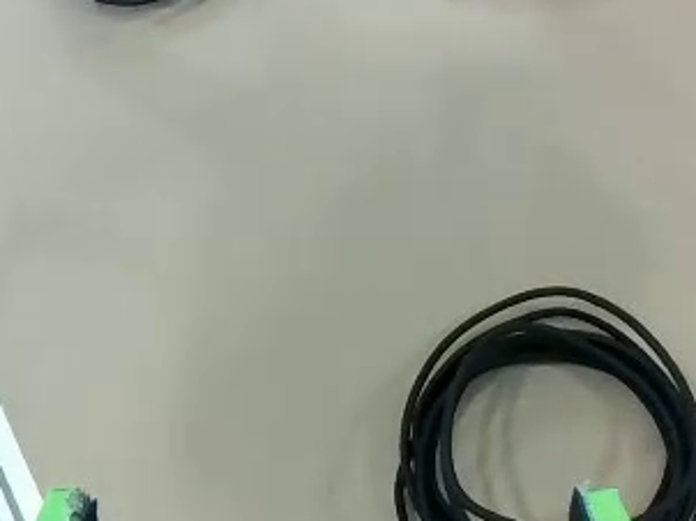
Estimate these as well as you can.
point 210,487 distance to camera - 0.38 m
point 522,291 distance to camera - 0.40 m
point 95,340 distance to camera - 0.43 m
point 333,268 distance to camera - 0.42 m
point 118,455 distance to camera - 0.39 m
